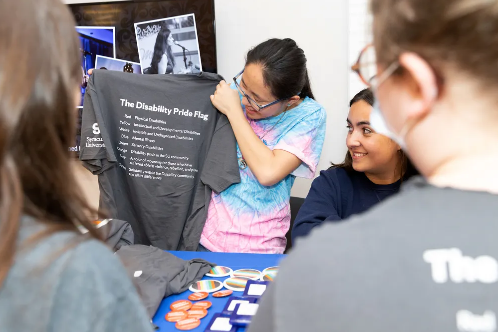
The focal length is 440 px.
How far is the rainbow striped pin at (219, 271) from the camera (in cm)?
150.6
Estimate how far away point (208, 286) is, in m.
1.40
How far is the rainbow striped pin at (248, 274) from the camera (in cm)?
148.7
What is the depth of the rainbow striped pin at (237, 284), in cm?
140.6
